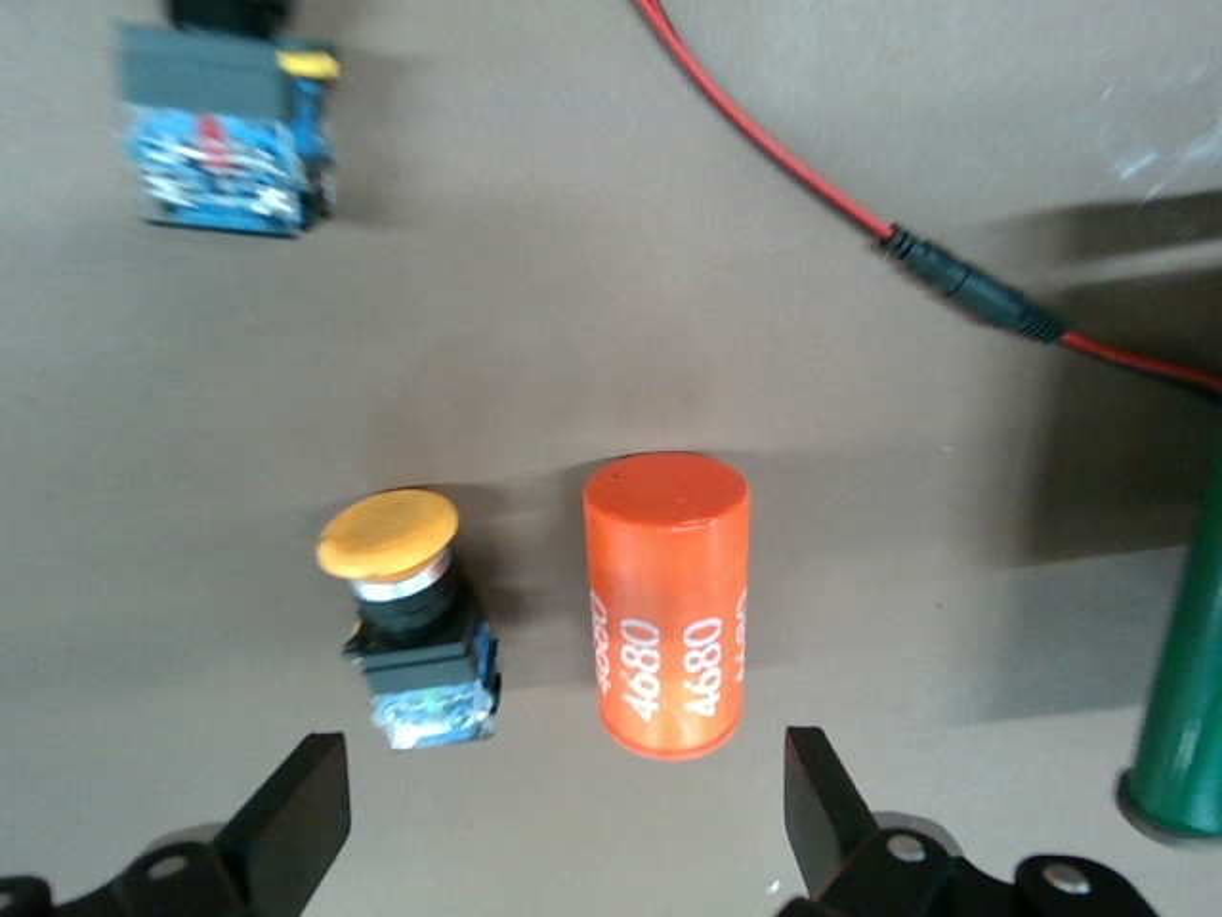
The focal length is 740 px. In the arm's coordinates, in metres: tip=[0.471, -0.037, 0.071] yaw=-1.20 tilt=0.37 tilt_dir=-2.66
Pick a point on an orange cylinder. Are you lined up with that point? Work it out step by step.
Orange cylinder: pixel (667, 602)
Spot straight below the gripper: (572, 545)
Gap right in the picture ≈ 0.026 m
Gap up in the picture ≈ 0.008 m, ignoring height (the point only appears below the landing spot because of the viewpoint)
Picture right, in the arm's axes = (cos(yaw), sin(yaw)) = (cos(-1.20), sin(-1.20)) = (0.362, -0.932)
Picture up, in the arm's axes = (-sin(yaw), cos(yaw)) = (0.932, 0.362)
Move = gap right × picture right + gap up × picture up = 0.026 × (0.362, -0.932) + 0.008 × (0.932, 0.362) = (0.017, -0.021) m
Target = tip + move = (0.471, -0.037) + (0.017, -0.021) = (0.488, -0.058) m
Length of the move = √(0.017² + (-0.021)²) = 0.027 m
Lined up (within 0.02 m)? 0.027 ≥ 0.02, so no
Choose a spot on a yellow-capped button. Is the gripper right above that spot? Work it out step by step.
Yellow-capped button: pixel (411, 619)
Spot straight below the gripper: (572, 545)
Gap right in the picture ≈ -0.046 m
Gap up in the picture ≈ -0.005 m
Picture right, in the arm's axes = (cos(yaw), sin(yaw)) = (cos(-1.20), sin(-1.20)) = (0.362, -0.932)
Picture up, in the arm's axes = (-sin(yaw), cos(yaw)) = (0.932, 0.362)
Move = gap right × picture right + gap up × picture up = -0.046 × (0.362, -0.932) + (-0.005) × (0.932, 0.362) = (-0.021, 0.041) m
Target = tip + move = (0.471, -0.037) + (-0.021, 0.041) = (0.450, 0.004) m
Length of the move = √((-0.021)² + 0.041²) = 0.046 m
Lined up (within 0.02 m)? 0.046 ≥ 0.02, so no
